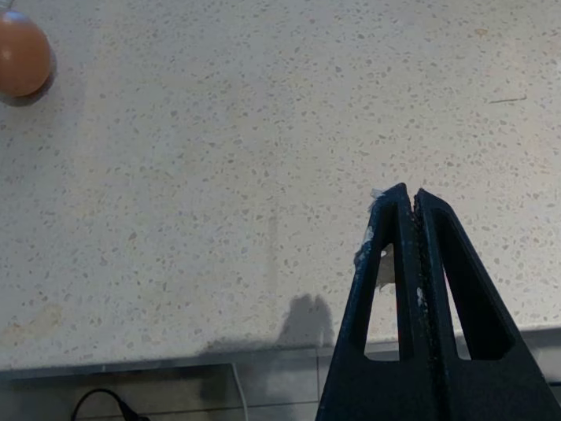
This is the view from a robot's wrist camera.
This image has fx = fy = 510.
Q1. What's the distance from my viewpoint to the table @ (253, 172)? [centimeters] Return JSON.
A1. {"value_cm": 33.9}

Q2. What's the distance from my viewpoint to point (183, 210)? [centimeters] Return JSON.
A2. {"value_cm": 33.6}

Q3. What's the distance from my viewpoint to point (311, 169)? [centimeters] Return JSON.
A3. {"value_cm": 33.4}

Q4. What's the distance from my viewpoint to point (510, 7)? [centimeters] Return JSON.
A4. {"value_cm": 36.6}

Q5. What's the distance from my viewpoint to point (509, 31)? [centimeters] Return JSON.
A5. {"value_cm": 35.7}

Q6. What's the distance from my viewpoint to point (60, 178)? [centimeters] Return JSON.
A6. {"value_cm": 35.9}

